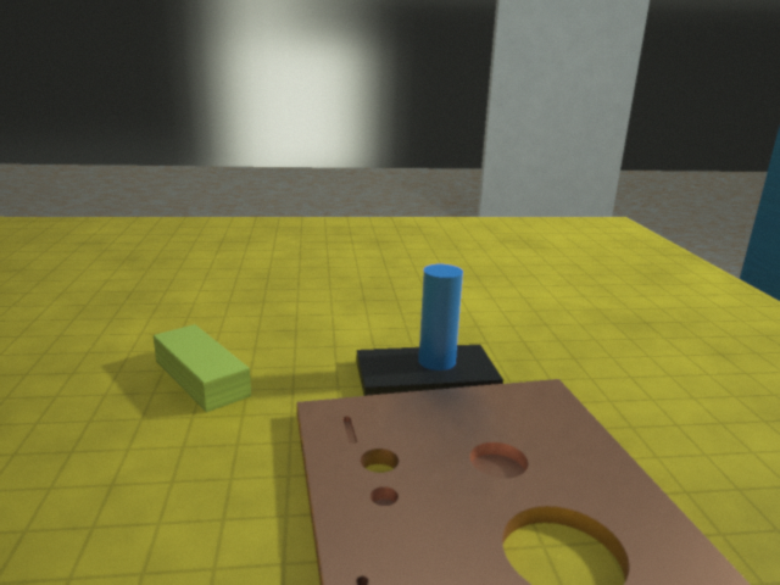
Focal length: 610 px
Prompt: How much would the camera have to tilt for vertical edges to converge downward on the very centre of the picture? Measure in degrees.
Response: 68

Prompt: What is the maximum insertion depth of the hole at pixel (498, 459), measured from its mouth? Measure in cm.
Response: 0.7

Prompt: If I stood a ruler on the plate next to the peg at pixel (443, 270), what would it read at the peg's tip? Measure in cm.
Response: 6.0

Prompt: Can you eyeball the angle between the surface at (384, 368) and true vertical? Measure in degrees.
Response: 90

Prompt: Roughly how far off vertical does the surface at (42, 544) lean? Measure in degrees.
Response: 90

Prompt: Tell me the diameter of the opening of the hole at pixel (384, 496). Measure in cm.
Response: 1.2

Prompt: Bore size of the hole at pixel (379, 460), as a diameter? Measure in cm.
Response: 1.8

